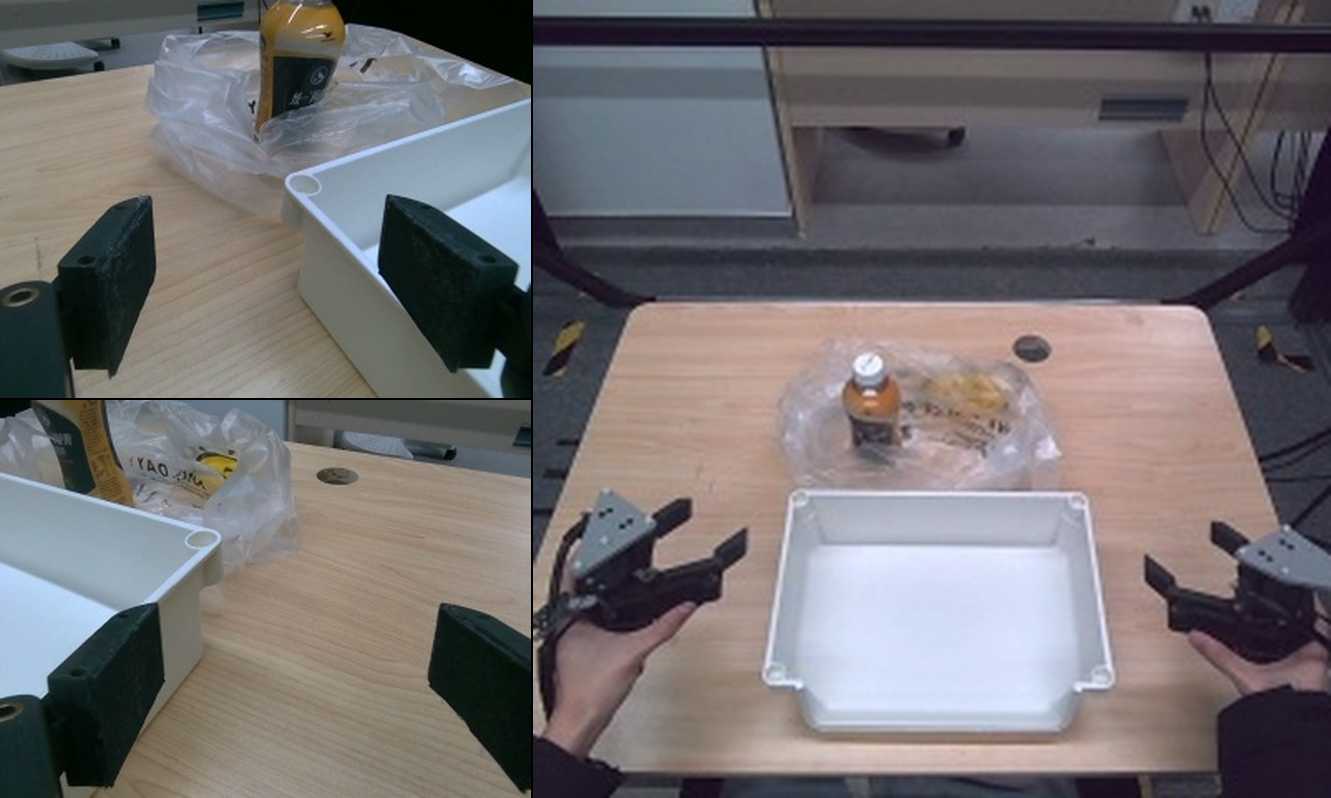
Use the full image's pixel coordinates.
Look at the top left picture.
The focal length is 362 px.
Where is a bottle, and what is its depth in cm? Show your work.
Pixel: (297, 57)
Opposite edges: (261, 64), (334, 68)
Span in the image = sqrt((334 - 261)**2 + (68 - 64)**2) = 73 px
Physical span ~ 5.0 cm
Distance from the camera = focal length * physical span / span in the image = 362 * 5.0 / 73 = 24.8 cm
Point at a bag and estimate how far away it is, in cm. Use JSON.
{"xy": [211, 116], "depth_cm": 22.5}
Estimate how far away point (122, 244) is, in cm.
7.7
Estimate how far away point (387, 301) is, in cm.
14.4
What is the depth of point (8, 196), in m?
0.28
